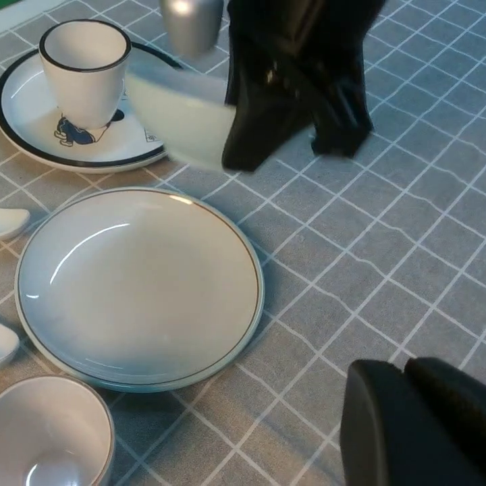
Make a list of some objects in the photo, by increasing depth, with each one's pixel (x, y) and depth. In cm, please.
- white plate: [133, 289]; 45.8 cm
- white cup: [84, 61]; 53.8 cm

